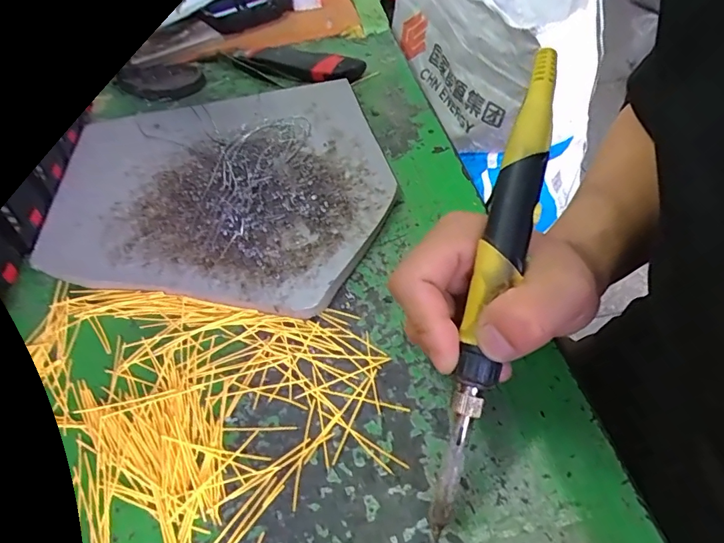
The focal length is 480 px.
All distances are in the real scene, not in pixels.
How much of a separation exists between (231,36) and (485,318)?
567mm

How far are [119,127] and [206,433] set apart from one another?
345 millimetres

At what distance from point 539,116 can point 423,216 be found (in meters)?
0.14

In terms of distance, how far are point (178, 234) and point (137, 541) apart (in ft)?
0.63

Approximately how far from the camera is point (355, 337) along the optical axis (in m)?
0.27

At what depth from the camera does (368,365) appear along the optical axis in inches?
10.03

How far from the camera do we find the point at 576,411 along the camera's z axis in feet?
0.75

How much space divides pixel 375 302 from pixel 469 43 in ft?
1.35

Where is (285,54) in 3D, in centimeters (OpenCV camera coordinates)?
(-8.6, -24.3, 53.3)

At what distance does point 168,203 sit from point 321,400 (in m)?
0.20

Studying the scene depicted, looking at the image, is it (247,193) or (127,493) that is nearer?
(127,493)

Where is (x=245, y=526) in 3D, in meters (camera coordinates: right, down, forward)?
(-0.050, 0.109, 0.203)

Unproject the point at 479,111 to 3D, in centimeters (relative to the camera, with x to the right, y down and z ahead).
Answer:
(14.7, -19.9, 59.4)

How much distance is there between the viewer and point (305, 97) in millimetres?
451

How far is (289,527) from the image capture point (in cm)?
20.2

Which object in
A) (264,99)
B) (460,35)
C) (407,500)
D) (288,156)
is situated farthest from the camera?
(460,35)

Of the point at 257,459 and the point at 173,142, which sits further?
the point at 173,142

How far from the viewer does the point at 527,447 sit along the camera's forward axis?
0.22 m

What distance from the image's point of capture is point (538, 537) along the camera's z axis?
0.19m

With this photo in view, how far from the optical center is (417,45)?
70.3cm

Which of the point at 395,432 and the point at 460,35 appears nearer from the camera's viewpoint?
the point at 395,432

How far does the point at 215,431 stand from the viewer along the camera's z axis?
232 millimetres

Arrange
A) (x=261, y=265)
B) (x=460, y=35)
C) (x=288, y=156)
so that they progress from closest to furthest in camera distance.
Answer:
(x=261, y=265) → (x=288, y=156) → (x=460, y=35)
